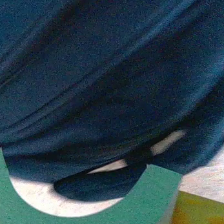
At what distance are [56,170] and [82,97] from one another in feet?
0.172

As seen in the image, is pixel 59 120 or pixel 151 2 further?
pixel 59 120

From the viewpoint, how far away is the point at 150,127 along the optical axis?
145 mm

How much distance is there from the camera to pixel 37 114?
0.467 ft

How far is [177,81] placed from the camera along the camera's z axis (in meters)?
0.137

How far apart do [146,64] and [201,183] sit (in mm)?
110

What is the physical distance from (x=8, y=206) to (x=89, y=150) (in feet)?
0.292

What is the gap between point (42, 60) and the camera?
0.129m

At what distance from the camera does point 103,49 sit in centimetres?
12.8

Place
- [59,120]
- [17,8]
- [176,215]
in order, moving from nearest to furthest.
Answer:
[176,215] → [17,8] → [59,120]

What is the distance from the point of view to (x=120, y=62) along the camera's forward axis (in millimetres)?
131

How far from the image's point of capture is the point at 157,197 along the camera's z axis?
73 millimetres

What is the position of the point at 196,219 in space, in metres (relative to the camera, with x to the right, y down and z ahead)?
(0.022, 0.028, 0.069)

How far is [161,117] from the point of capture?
0.469 ft

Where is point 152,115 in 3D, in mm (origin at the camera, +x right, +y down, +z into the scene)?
(22, 2, 143)

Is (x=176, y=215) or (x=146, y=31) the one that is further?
(x=146, y=31)

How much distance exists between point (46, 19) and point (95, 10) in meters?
0.025
